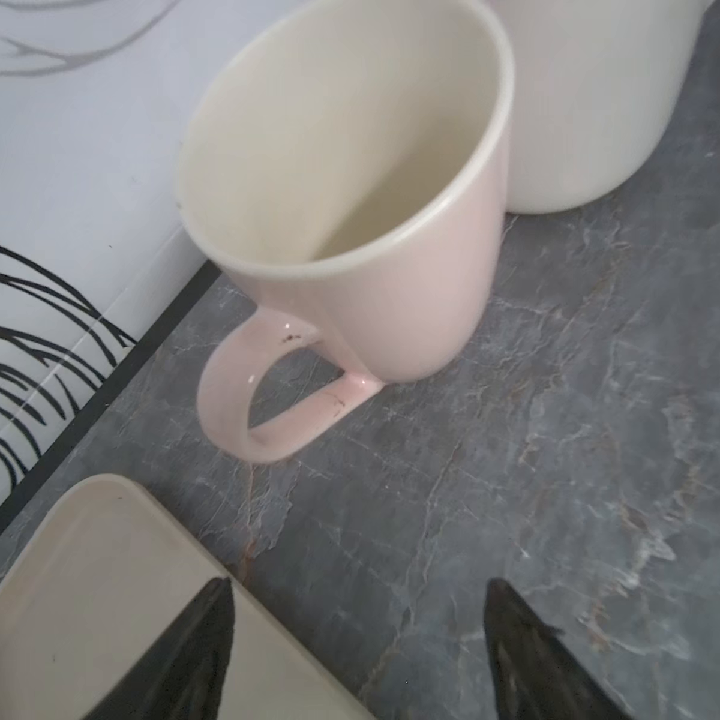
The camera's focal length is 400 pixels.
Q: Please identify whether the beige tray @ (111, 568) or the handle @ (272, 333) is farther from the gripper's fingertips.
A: the beige tray
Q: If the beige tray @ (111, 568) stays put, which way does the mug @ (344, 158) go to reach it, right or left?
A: left
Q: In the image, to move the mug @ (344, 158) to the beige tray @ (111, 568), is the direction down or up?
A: down
